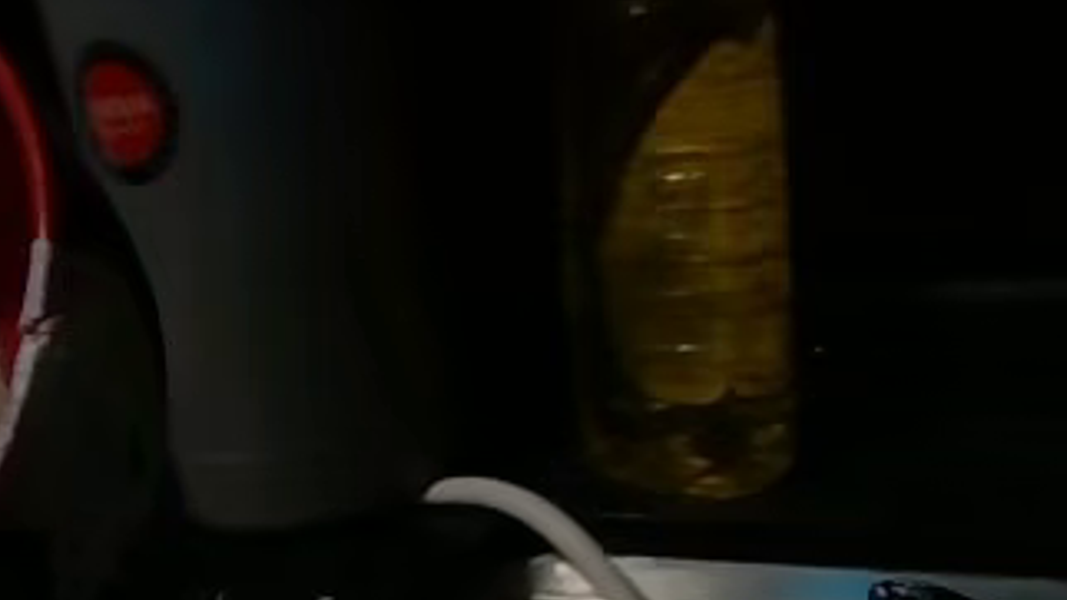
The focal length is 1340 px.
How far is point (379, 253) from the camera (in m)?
0.47
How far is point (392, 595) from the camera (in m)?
0.45
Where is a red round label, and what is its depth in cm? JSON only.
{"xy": [124, 101], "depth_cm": 43.8}
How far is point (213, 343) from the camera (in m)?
0.47
